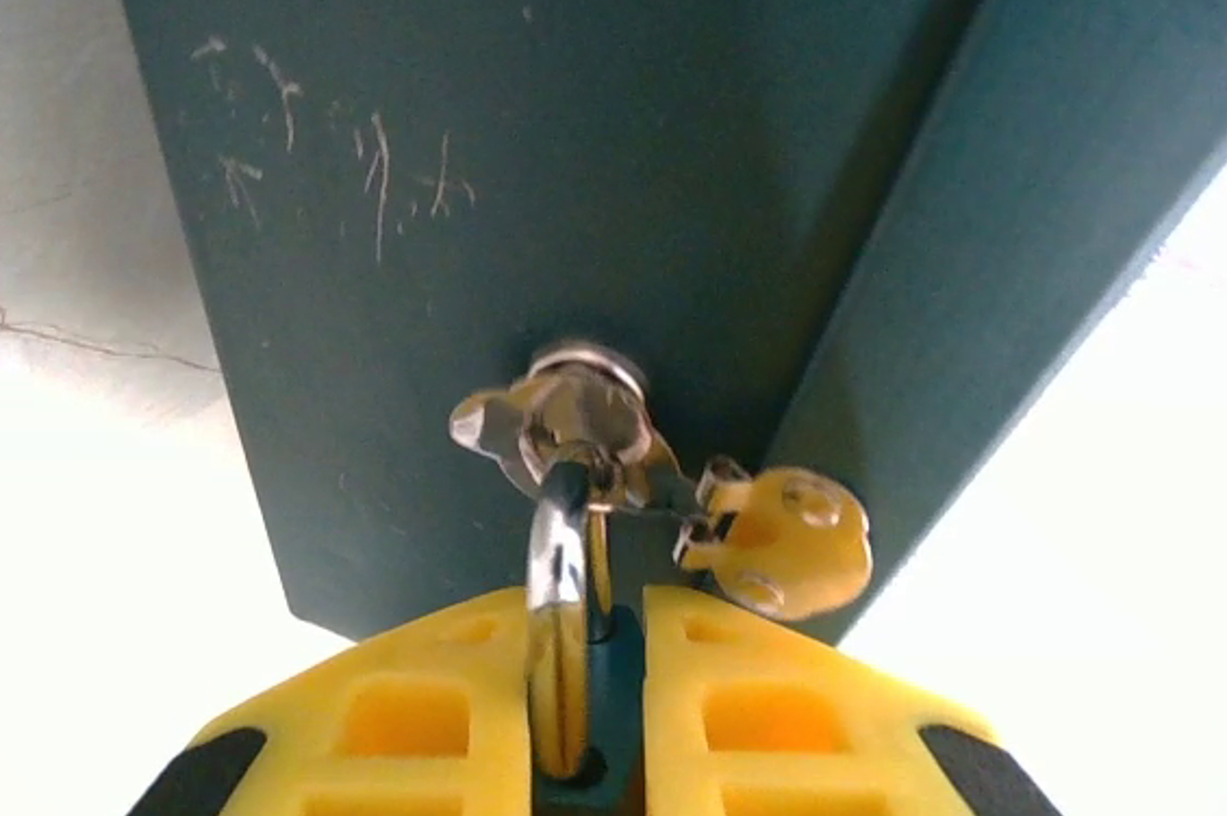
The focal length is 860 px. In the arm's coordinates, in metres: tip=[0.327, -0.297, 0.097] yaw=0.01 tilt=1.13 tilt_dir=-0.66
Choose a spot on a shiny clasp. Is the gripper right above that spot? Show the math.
Shiny clasp: at (589, 406)
Where the gripper would land: (240, 414)
Offset right in the image ≈ 0.014 m
Offset up in the image ≈ 0.023 m
Image right, in the arm's axes = (cos(yaw), sin(yaw)) = (cos(0.01), sin(0.01)) = (1.000, 0.010)
Image up, in the arm's axes = (-sin(yaw), cos(yaw)) = (-0.010, 1.000)
Move = offset right × image right + offset up × image up = 0.014 × (1.000, 0.010) + 0.023 × (-0.010, 1.000) = (0.014, 0.023) m
New position = tip + move = (0.327, -0.297) + (0.014, 0.023) = (0.341, -0.274) m
Distance to move = √(0.014² + 0.023²) = 0.027 m
Lined up (within 0.02 m)? 0.027 ≥ 0.02, so no
